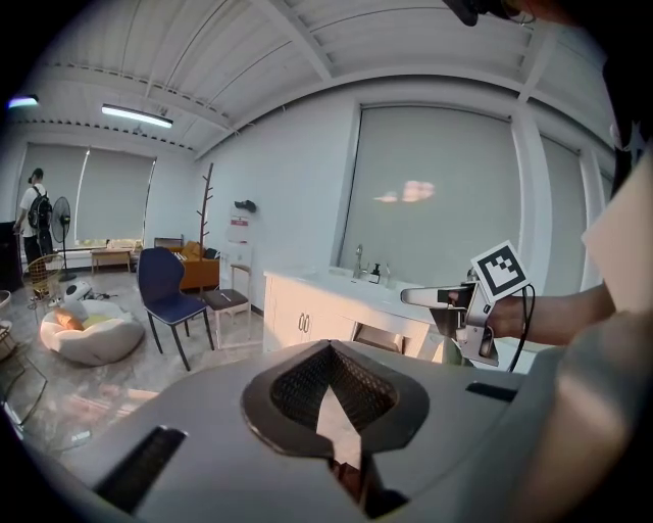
Camera-to-point [269, 125] range (centimeters)? Answer: 172
Would point [425, 239] be farther from the viewpoint than point [361, 312]? Reply YES or NO. Answer: YES
Guess how far point [206, 215] is from the lens. (in centimeters) Answer: 259
Which is more close to camera, point [295, 276] or point [333, 336]? Answer: point [333, 336]
Camera distance of point [446, 184] (centimeters)? Answer: 101
